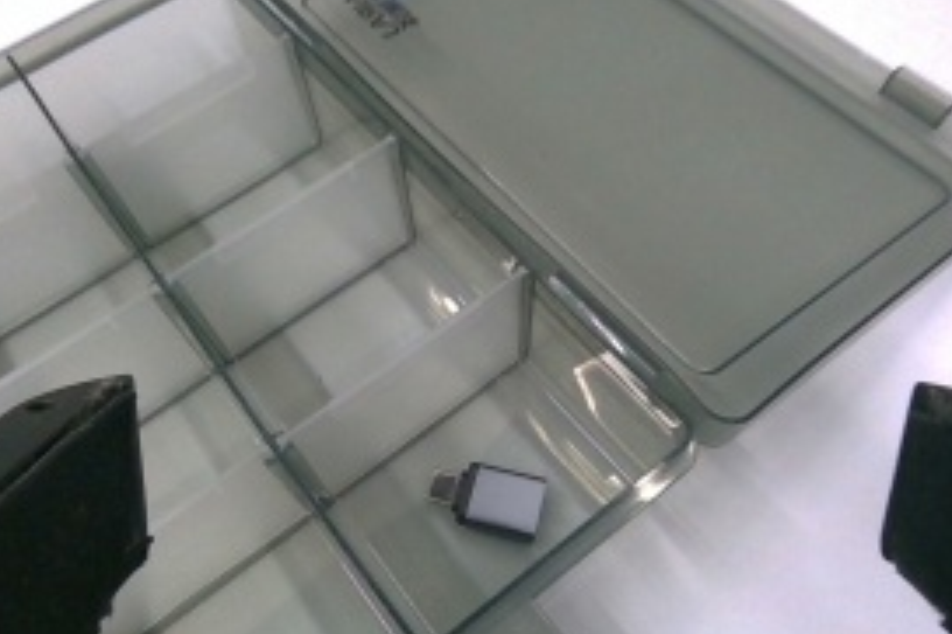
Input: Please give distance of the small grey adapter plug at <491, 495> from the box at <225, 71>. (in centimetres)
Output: That's roughly 12.6 cm.
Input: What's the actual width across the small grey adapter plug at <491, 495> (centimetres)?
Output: 1.4 cm
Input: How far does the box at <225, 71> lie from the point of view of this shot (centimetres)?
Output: 19.6 cm, roughly.
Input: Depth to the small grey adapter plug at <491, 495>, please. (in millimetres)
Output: About 176 mm from the camera.
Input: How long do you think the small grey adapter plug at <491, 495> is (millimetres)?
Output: Estimated 25 mm.
